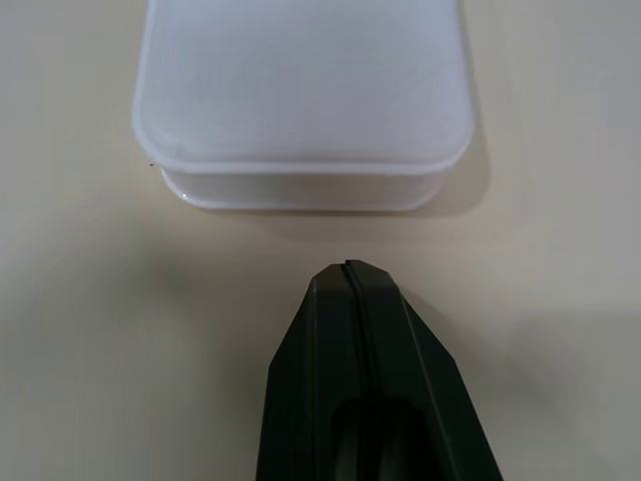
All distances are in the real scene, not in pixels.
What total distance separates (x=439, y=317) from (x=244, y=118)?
65 mm

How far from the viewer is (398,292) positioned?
0.073m

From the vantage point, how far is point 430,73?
9.0 cm

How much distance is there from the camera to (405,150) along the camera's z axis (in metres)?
0.084

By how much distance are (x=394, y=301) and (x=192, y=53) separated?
71 millimetres

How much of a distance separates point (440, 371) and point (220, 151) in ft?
0.195

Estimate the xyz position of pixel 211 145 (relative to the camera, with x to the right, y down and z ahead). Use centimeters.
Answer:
(-2.2, -2.0, 8.3)

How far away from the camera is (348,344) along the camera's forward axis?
63 mm

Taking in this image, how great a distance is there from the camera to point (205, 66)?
89mm

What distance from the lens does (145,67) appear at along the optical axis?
8.9cm

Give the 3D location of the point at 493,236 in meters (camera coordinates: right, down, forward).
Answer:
(0.046, -0.001, 0.102)

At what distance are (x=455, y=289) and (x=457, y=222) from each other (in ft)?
0.057

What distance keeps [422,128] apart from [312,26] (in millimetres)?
36

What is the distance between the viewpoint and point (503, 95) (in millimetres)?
113

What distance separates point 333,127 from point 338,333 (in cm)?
4.4

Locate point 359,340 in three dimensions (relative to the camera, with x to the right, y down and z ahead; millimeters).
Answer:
(7, 16, 65)

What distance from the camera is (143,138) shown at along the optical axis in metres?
0.084

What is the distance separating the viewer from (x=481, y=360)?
9.3cm
